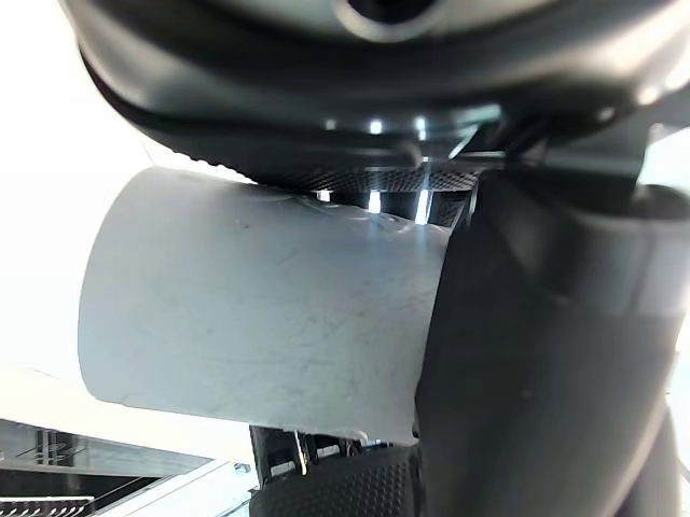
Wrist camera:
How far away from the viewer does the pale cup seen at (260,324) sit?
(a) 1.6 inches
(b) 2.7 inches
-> (b)
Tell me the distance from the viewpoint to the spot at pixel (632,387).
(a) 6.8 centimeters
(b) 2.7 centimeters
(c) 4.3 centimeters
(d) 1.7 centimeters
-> (c)
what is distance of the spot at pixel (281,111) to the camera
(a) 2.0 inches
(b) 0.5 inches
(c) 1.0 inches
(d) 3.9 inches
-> (a)
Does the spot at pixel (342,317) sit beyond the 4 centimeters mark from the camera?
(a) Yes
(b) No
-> (a)
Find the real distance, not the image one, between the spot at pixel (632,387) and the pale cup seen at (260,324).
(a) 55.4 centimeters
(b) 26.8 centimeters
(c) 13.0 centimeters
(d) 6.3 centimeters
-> (d)
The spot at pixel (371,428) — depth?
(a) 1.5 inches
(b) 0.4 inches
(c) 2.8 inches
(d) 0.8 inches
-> (c)
